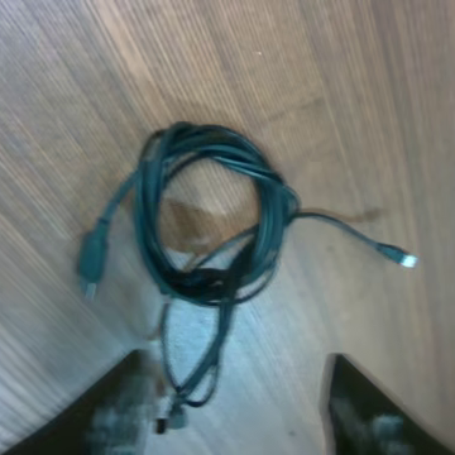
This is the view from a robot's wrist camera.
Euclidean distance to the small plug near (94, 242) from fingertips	0.153 metres
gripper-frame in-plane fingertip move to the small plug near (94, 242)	0.080 metres left, 0.032 metres down
